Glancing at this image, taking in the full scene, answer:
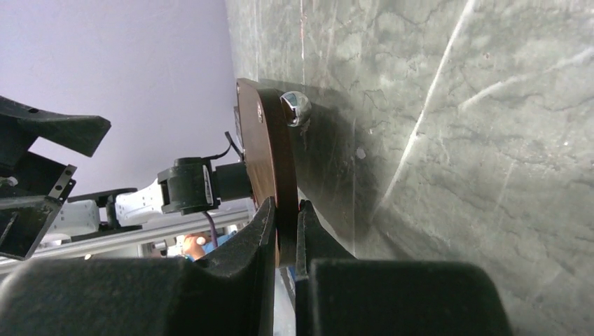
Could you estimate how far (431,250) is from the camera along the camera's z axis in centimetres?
10.2

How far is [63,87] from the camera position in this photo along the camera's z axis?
0.640 metres

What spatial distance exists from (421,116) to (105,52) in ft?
2.435

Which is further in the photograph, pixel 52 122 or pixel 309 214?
pixel 52 122

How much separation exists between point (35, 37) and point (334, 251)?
31.15 inches

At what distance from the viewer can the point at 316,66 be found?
0.178 meters

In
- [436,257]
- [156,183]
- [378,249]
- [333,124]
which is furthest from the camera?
[156,183]

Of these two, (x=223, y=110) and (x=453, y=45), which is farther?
(x=223, y=110)

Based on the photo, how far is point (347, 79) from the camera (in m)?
0.143

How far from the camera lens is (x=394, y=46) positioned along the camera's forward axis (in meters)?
0.105

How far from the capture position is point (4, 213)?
24.4cm

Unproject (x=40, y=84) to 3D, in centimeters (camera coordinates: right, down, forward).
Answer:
(-54.5, -17.2, 62.6)

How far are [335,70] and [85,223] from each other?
61.0cm

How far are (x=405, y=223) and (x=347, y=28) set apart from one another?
3.45 inches

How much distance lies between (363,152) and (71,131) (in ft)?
1.021

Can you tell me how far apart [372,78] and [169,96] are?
693 mm

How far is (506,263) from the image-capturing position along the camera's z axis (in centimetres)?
7.5

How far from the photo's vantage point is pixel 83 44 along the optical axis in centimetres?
62.0

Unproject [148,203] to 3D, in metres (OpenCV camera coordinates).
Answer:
(-0.269, 0.064, 0.529)

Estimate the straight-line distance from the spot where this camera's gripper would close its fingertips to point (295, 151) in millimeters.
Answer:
112

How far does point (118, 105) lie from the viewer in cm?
68.5

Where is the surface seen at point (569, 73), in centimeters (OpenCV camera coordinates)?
(4.9, -1.7, 5.5)

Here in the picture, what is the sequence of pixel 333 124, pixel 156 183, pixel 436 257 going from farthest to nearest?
1. pixel 156 183
2. pixel 333 124
3. pixel 436 257

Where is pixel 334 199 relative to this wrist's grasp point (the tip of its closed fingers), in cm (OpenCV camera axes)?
(2.5, 0.1, 3.6)

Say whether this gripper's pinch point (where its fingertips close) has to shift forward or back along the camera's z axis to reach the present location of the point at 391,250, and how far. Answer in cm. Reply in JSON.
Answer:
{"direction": "back", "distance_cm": 2.1}

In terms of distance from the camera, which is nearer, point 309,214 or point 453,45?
point 453,45

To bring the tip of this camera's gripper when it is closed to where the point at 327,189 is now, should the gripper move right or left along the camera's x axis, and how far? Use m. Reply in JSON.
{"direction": "right", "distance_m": 0.022}
